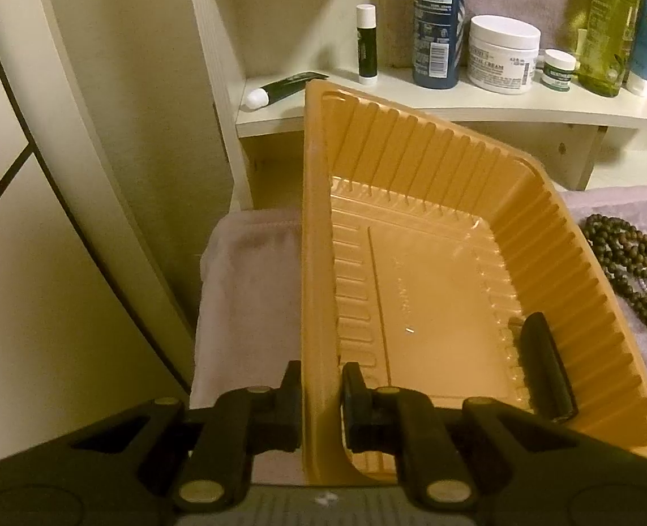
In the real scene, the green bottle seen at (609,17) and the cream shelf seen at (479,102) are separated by 0.177 m, point to point.
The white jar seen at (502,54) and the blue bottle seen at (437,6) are 0.071 m apart.
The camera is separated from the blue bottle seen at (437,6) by 0.281 m.
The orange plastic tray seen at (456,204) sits 0.340 m from the camera.
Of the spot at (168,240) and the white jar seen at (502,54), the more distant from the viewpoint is the spot at (168,240).
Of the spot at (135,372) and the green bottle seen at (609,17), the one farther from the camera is the spot at (135,372).
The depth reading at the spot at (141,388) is 0.564 m.
